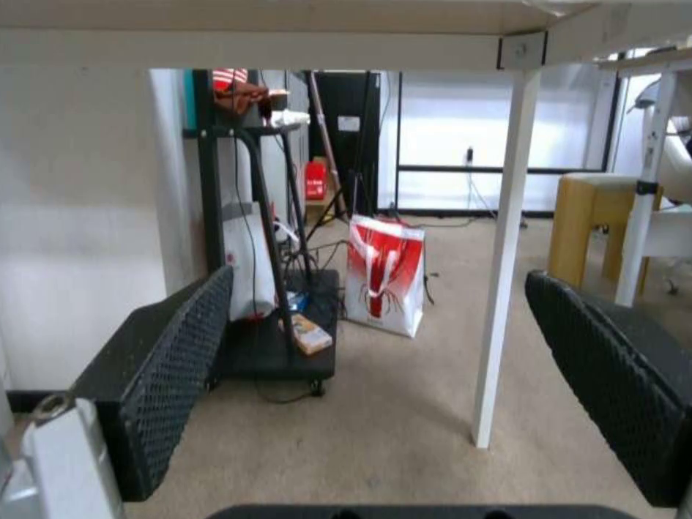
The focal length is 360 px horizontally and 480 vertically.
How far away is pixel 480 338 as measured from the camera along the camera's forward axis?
4.520 feet

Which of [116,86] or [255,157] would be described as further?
[255,157]

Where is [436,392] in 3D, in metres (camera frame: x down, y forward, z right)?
(0.312, 1.101, 0.283)

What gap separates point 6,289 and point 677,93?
1.949 metres

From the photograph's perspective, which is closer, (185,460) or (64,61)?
(64,61)

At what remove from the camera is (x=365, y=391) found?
1.098 m

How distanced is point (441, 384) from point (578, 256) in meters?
1.052

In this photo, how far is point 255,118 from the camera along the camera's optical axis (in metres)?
1.008

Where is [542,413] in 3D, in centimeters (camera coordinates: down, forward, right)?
(33.6, 101.7, 57.0)

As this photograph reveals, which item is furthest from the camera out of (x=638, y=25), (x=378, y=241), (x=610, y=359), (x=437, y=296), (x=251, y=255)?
(x=437, y=296)

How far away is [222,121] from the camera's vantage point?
974 millimetres

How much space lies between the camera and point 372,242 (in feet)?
4.482

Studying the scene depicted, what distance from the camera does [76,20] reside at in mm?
591

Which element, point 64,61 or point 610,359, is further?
point 64,61

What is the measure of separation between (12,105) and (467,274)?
6.033 feet

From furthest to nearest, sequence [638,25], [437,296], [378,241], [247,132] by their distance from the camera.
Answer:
[437,296] > [378,241] > [247,132] > [638,25]

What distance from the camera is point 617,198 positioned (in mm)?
1633

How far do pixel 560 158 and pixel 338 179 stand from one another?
73.14 inches

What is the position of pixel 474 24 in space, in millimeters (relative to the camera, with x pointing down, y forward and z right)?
(-292, 586, 213)

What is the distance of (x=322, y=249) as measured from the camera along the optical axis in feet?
7.267

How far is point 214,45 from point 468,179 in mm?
2628

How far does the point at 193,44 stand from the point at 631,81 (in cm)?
295.3

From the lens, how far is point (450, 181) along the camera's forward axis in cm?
297.2
